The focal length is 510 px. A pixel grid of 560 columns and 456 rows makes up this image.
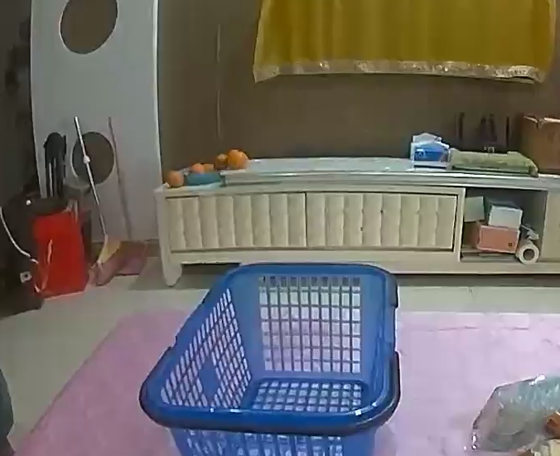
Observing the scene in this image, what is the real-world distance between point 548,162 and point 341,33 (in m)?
0.933

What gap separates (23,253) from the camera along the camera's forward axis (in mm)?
1847

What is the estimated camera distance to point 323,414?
284 millimetres

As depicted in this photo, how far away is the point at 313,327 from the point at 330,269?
6.8 centimetres

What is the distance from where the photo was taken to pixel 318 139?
211.0 centimetres

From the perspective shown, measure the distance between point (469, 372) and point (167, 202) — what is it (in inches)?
60.70

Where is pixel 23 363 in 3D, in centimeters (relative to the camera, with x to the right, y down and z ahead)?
(-88.4, 38.6, 151.3)

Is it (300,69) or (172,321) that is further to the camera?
(300,69)

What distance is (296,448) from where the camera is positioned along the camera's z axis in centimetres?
30.9

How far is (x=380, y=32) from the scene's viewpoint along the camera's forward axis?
1866 millimetres

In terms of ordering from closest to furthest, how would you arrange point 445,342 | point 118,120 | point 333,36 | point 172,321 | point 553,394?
1. point 553,394
2. point 445,342
3. point 172,321
4. point 333,36
5. point 118,120

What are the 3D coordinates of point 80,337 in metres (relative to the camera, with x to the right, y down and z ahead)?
(-0.701, 0.333, 1.634)

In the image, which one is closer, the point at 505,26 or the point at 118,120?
the point at 505,26

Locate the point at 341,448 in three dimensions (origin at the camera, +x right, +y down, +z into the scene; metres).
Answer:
(0.036, 0.142, 0.306)

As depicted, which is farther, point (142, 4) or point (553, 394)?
point (142, 4)

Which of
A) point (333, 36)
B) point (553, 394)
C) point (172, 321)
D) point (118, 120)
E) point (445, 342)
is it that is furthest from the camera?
point (118, 120)

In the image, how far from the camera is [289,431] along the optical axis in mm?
284

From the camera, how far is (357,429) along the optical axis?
0.915ft

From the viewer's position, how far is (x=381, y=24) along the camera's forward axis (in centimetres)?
185.7

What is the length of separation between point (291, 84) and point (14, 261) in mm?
1299

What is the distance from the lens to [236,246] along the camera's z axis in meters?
1.909

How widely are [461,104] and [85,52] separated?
1.657 m

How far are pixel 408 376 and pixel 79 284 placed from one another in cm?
180.1
